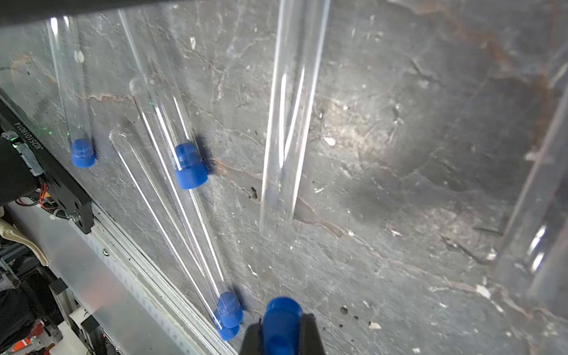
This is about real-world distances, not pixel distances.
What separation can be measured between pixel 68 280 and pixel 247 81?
0.727 meters

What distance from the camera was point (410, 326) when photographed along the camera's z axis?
0.128 m

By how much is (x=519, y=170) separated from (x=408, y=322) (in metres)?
0.077

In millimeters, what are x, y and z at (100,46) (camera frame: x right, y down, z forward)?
(-106, -71, 166)

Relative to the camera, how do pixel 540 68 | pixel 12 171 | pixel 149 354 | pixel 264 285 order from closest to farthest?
pixel 540 68
pixel 264 285
pixel 12 171
pixel 149 354

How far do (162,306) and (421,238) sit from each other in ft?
0.981

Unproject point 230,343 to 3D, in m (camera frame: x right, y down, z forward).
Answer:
(-0.047, 0.136, 0.254)

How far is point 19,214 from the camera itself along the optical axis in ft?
1.919

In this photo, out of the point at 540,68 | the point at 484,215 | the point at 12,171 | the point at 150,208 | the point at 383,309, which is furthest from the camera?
the point at 12,171

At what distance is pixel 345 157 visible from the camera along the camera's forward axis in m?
0.109

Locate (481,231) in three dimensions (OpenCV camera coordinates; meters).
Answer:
(0.063, 0.016, 0.094)

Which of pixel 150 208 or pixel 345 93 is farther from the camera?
pixel 150 208

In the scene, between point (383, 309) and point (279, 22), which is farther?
point (383, 309)

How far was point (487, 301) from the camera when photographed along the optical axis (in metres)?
0.103

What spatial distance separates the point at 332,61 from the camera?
0.317 feet

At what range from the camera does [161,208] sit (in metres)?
0.212

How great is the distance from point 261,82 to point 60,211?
420mm

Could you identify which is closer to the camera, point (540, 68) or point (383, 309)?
point (540, 68)

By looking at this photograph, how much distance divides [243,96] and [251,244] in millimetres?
82

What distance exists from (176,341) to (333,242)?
0.308 meters

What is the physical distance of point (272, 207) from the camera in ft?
0.473

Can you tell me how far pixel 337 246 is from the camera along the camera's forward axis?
0.131m

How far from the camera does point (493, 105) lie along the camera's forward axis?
78 mm
